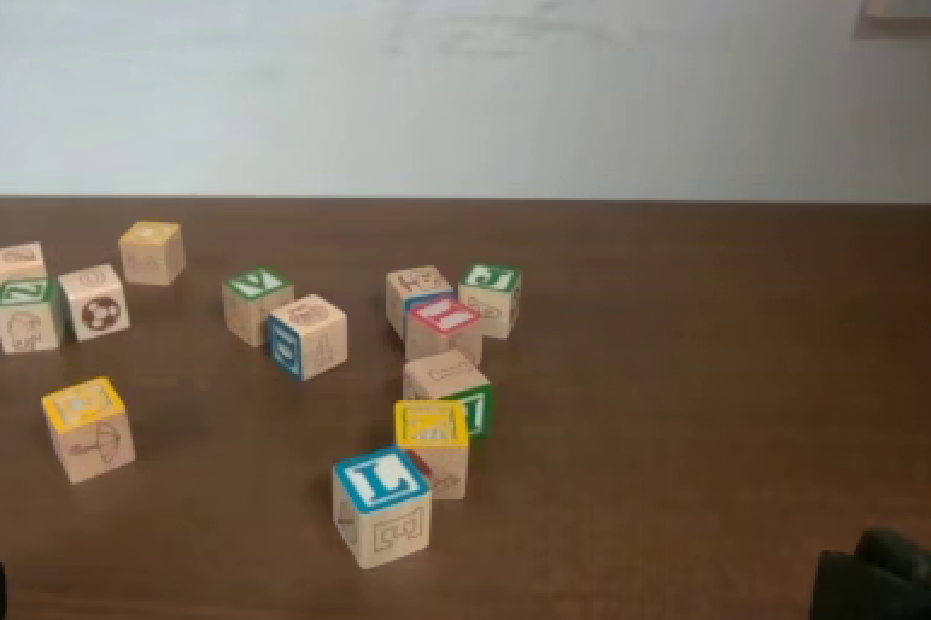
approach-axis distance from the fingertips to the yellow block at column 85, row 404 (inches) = 8.8
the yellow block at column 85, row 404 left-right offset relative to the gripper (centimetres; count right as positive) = -12.5
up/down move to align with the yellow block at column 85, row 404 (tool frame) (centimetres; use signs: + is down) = 11.8
